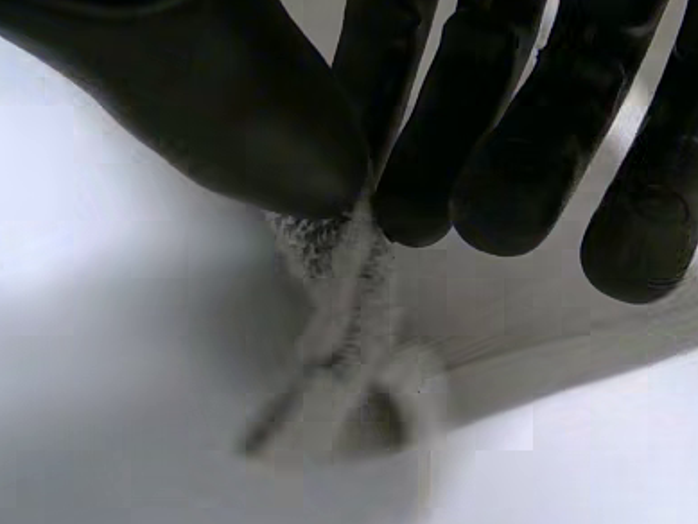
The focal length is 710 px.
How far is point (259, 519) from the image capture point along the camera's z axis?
23.6cm

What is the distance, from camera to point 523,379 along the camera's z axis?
32.5 centimetres

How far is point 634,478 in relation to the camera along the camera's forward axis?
321 millimetres

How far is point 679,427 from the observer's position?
14.09 inches

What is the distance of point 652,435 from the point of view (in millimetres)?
344

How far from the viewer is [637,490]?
12.49 inches
